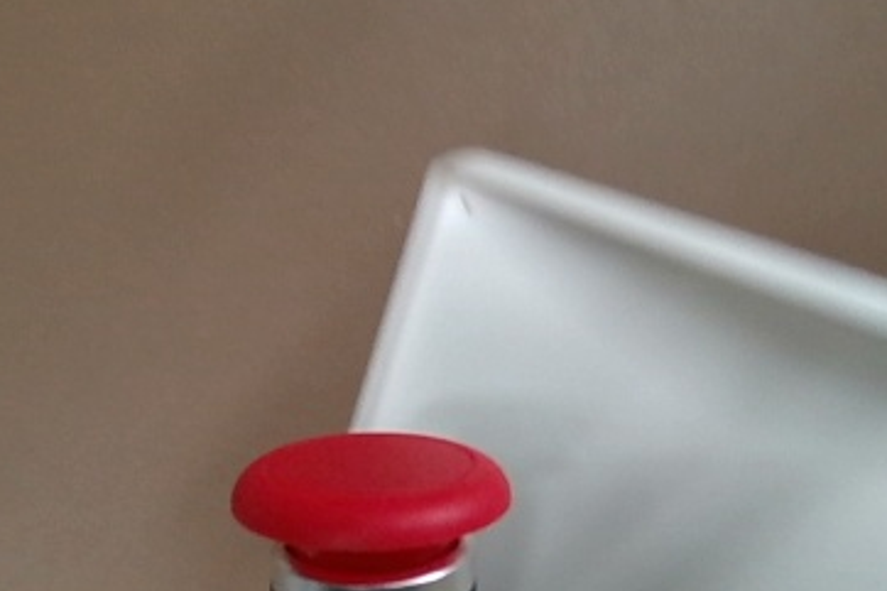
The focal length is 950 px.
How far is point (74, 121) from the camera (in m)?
0.358
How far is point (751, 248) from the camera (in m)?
0.333
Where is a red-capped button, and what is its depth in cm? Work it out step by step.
Location: (366, 508)
Opposite edges: (234, 507), (505, 507)
Size in the image = 505 - 234 = 271 px
Real size: about 3.7 cm
Distance from the camera = focal length * real size / size in the image = 950 * 3.7 / 271 = 13.0 cm
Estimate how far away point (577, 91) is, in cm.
33.0
